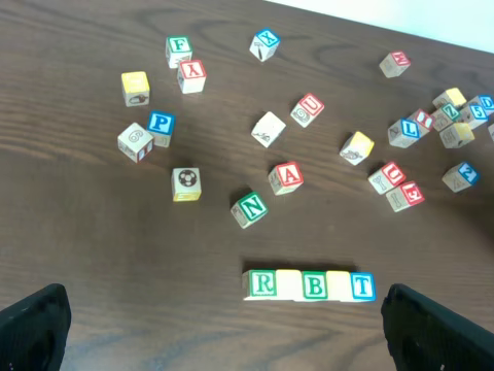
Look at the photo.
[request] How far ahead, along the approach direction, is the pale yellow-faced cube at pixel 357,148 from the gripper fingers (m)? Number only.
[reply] 0.368
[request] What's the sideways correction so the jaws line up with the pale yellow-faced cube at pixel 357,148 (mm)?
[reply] right by 185
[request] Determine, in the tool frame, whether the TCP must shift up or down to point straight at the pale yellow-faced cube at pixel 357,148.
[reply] down
